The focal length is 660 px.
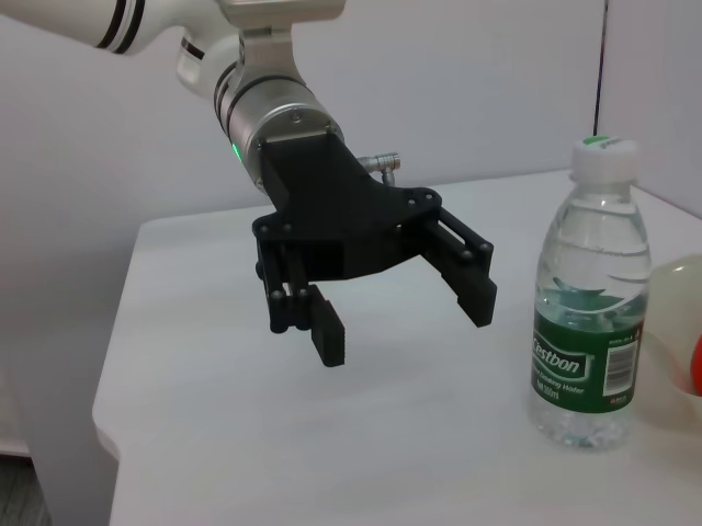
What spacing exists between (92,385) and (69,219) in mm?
243

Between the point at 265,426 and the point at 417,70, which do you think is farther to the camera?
the point at 417,70

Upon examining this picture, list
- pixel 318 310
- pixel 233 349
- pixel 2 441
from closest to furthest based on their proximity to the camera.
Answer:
pixel 318 310, pixel 233 349, pixel 2 441

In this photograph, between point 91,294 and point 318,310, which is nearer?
point 318,310

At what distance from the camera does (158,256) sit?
27.62 inches

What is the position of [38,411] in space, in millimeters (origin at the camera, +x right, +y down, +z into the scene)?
(-436, 201, 917)

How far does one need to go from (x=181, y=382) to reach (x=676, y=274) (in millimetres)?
365

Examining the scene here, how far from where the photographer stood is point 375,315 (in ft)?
1.84

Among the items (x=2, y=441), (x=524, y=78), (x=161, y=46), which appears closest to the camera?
(x=161, y=46)

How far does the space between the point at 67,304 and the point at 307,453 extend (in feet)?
1.87

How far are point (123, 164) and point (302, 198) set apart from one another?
0.55 metres

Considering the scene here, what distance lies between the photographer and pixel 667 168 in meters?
0.76

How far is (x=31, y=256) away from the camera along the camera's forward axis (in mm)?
821

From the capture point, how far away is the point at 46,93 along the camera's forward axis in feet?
2.44

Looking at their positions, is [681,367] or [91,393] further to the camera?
[91,393]

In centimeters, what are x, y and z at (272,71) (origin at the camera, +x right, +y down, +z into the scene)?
(-4.8, -10.7, 37.0)

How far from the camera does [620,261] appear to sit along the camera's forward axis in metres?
0.35

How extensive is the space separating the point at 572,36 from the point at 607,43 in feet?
0.15

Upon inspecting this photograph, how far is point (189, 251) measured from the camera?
71.0 cm

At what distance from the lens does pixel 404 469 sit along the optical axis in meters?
0.39

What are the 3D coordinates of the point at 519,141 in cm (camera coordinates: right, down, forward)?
(21.1, -16.2, 87.5)

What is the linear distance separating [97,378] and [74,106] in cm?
36.9

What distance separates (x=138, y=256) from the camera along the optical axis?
70.6cm
